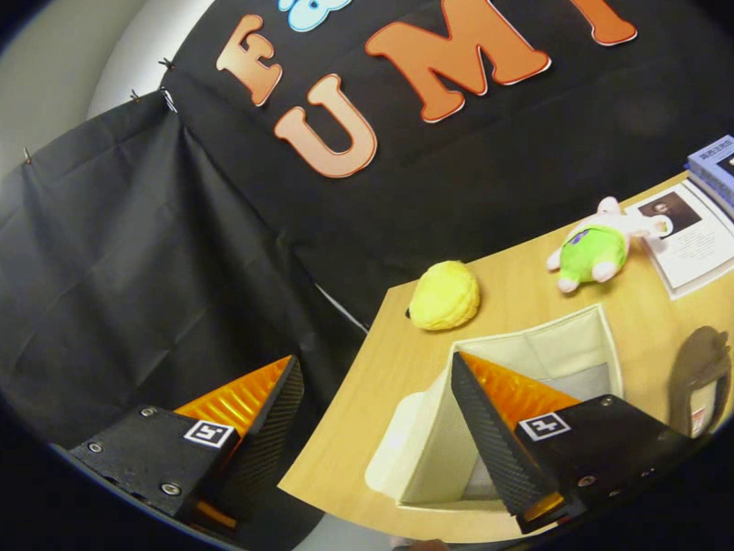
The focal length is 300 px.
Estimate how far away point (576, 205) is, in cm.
65.0
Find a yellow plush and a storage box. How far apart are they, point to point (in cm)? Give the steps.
Yellow plush: at (445, 295), depth: about 60.0 cm
Storage box: at (566, 345), depth: about 28.1 cm
Offset in the image plane: about 8.2 cm
Depth offset = 60.0 - 28.1 = 31.9 cm
Straight-line distance = sqrt(offset in the image plane^2 + depth offset^2) = sqrt(8.2^2 + 31.9^2) = 32.9 cm
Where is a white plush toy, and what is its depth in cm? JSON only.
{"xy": [595, 246], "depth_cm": 38.0}
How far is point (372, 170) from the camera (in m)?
0.83
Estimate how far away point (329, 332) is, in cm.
107.8
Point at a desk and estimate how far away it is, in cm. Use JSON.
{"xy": [530, 296], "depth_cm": 54.2}
